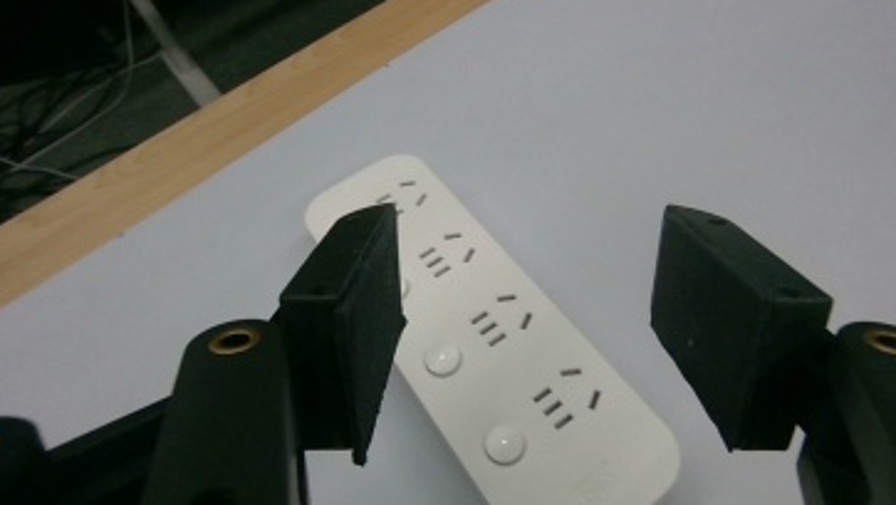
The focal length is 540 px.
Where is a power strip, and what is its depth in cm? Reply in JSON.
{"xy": [565, 449], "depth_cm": 19.2}
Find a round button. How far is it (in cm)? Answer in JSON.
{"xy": [506, 439], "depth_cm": 19.5}
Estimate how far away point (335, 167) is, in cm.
32.5
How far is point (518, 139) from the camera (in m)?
0.32
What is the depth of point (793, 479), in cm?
20.5
